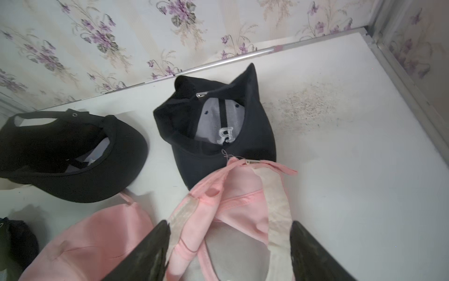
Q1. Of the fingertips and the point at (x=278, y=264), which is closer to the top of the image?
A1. the fingertips

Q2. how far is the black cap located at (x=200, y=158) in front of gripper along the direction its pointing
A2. around 17.1 cm

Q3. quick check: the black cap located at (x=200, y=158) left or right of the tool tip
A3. left

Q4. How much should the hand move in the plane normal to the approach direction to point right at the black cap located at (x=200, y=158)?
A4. 4.7 cm left and 6.3 cm down

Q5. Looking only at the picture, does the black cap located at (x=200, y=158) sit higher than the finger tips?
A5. yes

